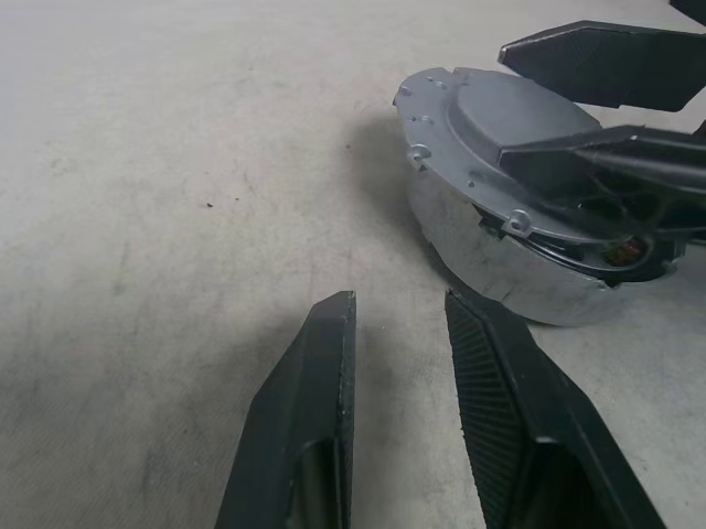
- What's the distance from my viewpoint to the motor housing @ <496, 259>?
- In camera coordinates, the motor housing @ <496, 259> has a depth of 12.6 cm.
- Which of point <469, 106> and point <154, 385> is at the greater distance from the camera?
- Of the pair point <469, 106> and point <154, 385>, the one farther out is point <469, 106>.
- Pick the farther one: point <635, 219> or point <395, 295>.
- Between point <395, 295> and point <635, 219>, the one that lies farther from the camera is point <395, 295>.
